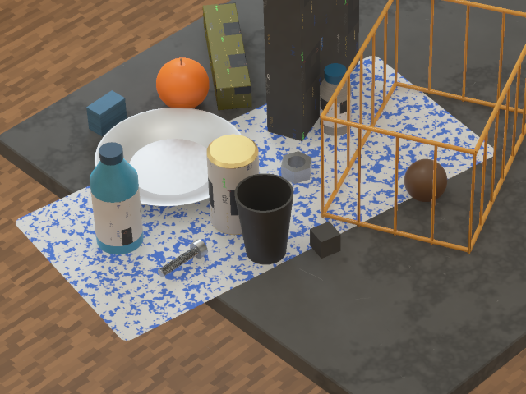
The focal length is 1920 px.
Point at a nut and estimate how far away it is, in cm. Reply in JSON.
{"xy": [296, 167], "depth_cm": 256.6}
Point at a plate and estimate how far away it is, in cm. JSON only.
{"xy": [169, 152], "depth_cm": 262.2}
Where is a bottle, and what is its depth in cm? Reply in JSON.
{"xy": [325, 92], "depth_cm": 260.3}
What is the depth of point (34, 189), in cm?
368.1
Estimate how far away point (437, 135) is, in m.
2.64
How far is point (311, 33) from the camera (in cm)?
255.2
